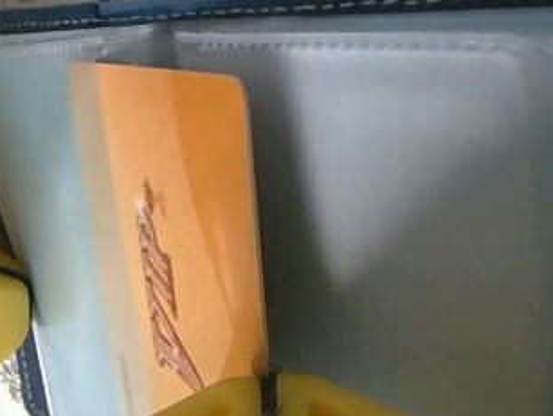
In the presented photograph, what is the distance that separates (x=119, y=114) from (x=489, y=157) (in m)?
0.060

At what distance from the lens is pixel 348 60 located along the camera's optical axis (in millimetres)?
84

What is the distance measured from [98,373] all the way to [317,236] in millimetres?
68

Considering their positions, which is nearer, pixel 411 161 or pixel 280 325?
pixel 411 161

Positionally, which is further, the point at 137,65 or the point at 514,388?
the point at 137,65

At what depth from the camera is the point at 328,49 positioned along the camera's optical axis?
8.6 cm

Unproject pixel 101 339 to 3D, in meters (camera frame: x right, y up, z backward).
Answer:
(-0.034, -0.025, -0.138)

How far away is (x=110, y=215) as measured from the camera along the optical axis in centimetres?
12.1

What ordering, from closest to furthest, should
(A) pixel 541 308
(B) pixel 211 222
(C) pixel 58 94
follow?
(A) pixel 541 308
(B) pixel 211 222
(C) pixel 58 94

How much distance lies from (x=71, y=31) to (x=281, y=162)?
53 mm

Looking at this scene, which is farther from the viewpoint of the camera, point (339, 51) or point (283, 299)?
point (283, 299)

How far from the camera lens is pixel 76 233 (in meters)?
0.134

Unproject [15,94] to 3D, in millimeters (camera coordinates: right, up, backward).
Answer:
(-52, 23, -137)

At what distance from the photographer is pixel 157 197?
10.8cm

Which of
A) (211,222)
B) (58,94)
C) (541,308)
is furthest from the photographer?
(58,94)

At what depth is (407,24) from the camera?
8.1 centimetres

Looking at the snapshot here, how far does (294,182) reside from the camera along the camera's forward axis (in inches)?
3.83

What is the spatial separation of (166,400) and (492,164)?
0.242ft

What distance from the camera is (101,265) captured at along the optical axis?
0.422ft

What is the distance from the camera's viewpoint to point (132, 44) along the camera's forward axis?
111 mm

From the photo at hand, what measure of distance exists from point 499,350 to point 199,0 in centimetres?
6.8

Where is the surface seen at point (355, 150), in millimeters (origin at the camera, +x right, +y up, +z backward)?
(10, 7, -88)

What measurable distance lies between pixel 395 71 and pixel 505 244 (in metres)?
0.023
